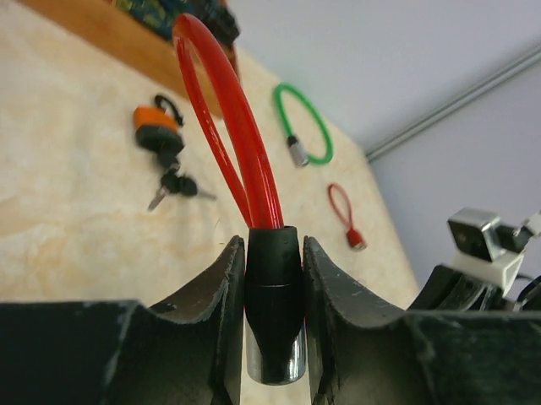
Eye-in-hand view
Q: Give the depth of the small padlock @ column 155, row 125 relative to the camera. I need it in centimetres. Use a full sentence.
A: The range from the camera to the small padlock @ column 155, row 125 is 31.6 cm.
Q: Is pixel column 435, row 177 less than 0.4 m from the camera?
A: No.
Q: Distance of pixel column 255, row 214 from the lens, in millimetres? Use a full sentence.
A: The camera sees pixel column 255, row 214 at a depth of 129 mm.
